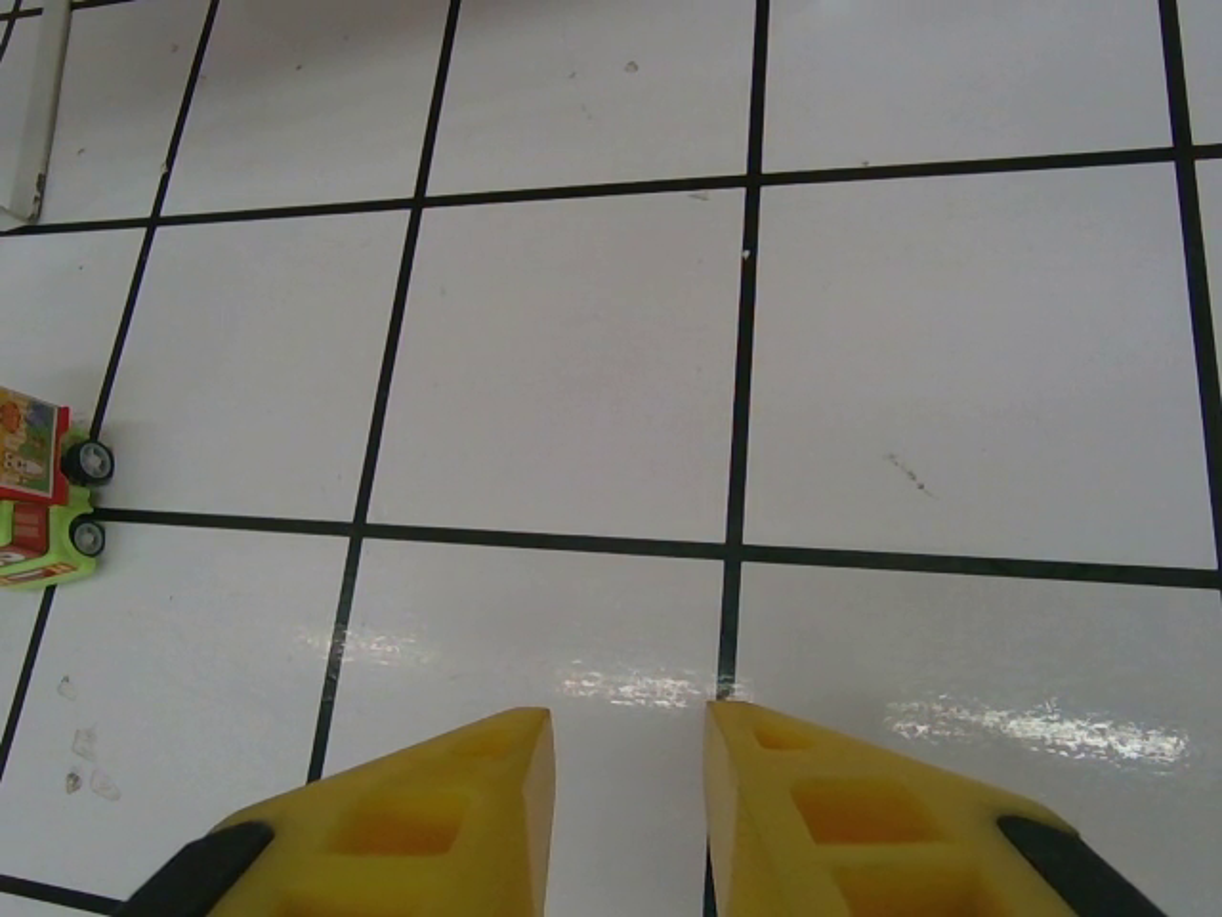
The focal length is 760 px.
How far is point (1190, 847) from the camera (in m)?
0.141
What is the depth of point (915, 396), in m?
0.176
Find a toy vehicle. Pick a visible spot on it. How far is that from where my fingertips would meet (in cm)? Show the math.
Where the fingertips would meet: pixel (627, 745), depth ≈ 9.3 cm
Toy vehicle: pixel (52, 539), depth ≈ 20.6 cm
Ahead = object depth - fingertip depth = 20.6 - 9.3 = 11.3 cm
Right of the fingertips ≈ -15.6 cm
Down from the fingertips ≈ -1.4 cm
Straight-line distance = √(ahead² + right² + down²) = √(11.3² + (-15.6)² + (-1.4)²) = 19.3 cm
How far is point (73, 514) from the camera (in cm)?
21.2
